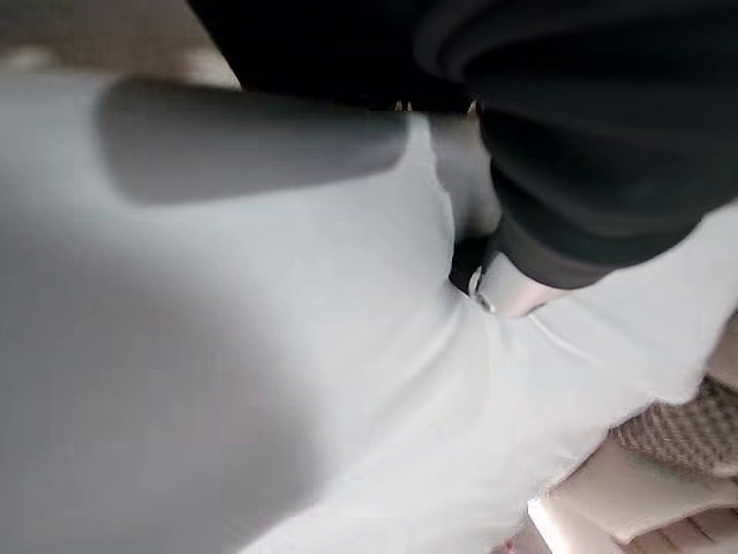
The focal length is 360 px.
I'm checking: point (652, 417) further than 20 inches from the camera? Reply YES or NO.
YES
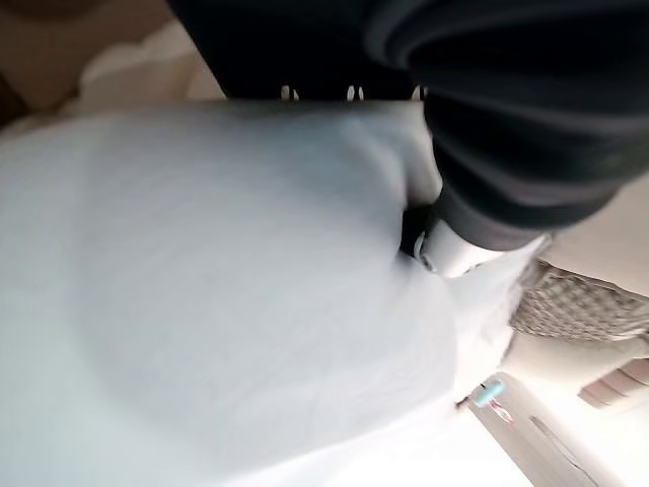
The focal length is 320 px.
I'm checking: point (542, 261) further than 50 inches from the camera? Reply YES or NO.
NO
